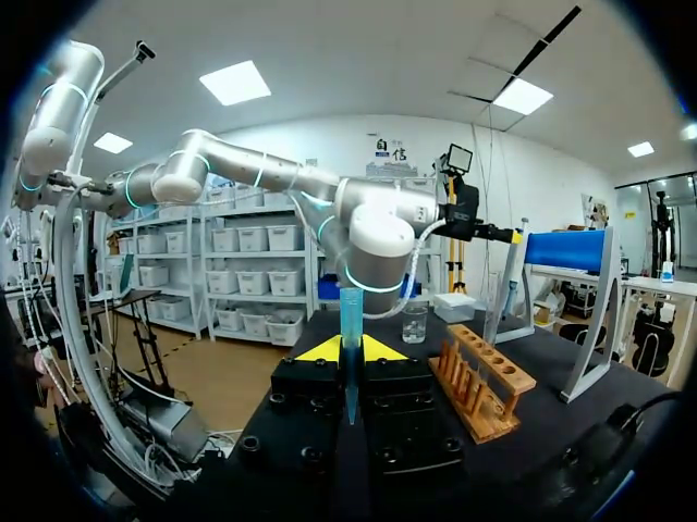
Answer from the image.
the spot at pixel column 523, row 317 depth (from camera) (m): 1.87
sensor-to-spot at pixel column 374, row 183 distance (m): 0.42
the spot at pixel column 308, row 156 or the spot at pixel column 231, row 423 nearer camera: spot at pixel column 231, row 423
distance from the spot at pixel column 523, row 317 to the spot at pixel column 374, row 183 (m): 2.41
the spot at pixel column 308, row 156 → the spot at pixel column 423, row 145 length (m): 1.38
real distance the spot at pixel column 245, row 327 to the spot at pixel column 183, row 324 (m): 0.86
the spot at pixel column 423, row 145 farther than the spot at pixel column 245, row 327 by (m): 0.34
